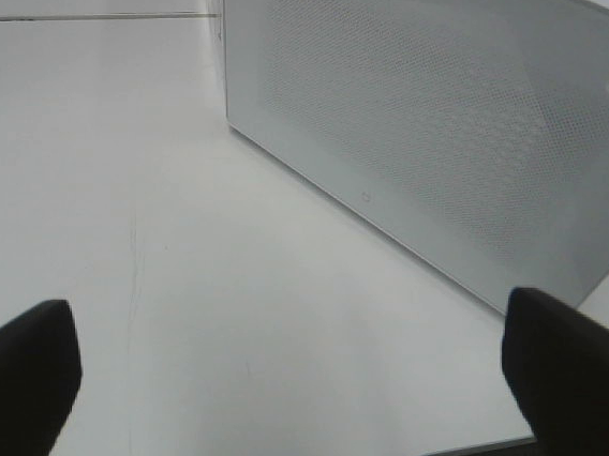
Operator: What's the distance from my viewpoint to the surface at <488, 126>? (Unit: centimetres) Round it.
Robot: The surface at <488, 126> appears at a camera distance of 32 cm.
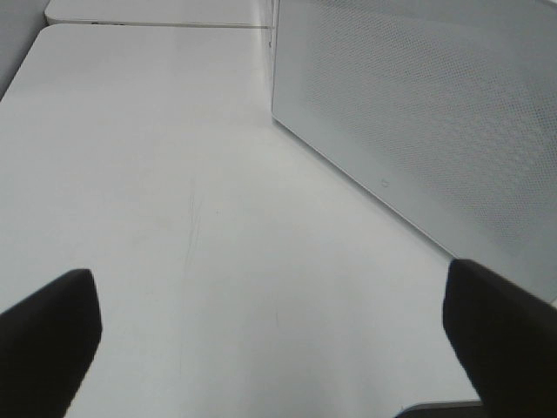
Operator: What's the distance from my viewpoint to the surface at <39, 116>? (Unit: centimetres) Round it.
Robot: The surface at <39, 116> appears at a camera distance of 54 cm.
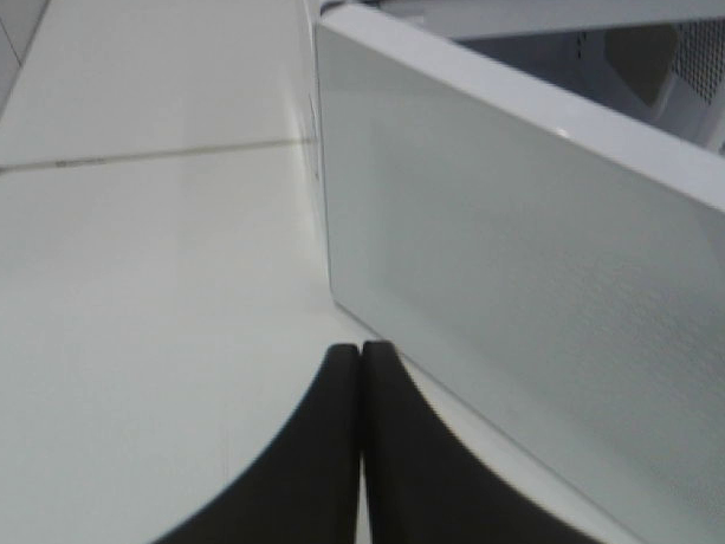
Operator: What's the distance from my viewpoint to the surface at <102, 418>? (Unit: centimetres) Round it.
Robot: The surface at <102, 418> appears at a camera distance of 43 cm.
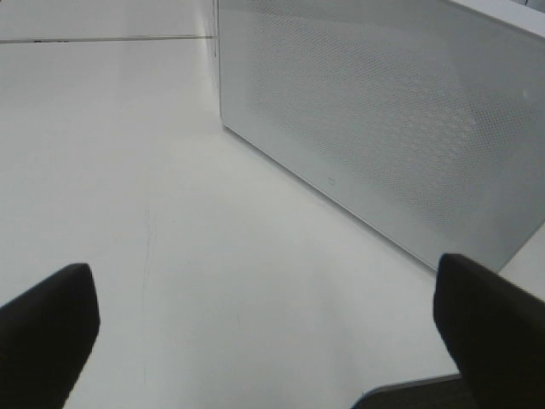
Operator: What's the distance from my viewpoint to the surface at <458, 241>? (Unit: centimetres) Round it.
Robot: The surface at <458, 241> appears at a camera distance of 36 cm.
